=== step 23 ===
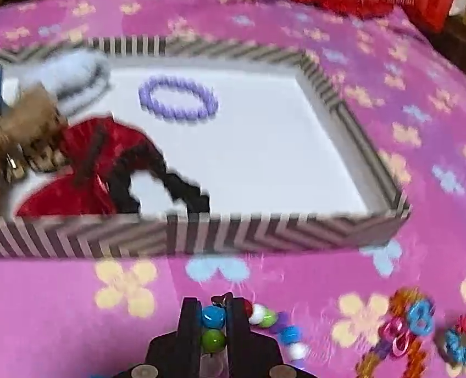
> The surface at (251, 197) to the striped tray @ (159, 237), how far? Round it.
Approx. 3 inches.
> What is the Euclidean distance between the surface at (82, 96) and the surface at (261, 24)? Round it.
Approx. 14 inches.
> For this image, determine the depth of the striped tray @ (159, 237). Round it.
Approx. 7 inches.
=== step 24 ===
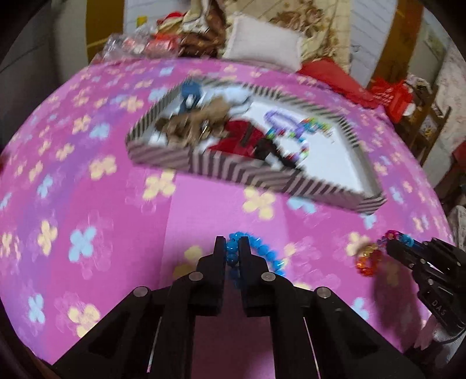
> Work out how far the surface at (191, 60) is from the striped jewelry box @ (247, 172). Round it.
Approx. 24 inches.
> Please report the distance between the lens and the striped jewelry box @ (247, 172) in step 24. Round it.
Approx. 7 inches.
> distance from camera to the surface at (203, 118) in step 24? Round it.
Approx. 8 inches.
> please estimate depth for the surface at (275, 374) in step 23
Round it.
Approx. 3 inches.
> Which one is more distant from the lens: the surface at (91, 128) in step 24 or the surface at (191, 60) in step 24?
The surface at (191, 60) in step 24.
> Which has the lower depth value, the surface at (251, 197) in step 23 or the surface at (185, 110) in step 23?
The surface at (251, 197) in step 23.
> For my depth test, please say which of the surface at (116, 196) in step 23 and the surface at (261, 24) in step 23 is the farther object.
The surface at (261, 24) in step 23.
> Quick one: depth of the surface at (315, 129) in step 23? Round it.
Approx. 12 inches.
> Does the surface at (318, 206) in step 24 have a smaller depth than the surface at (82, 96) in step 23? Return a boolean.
True
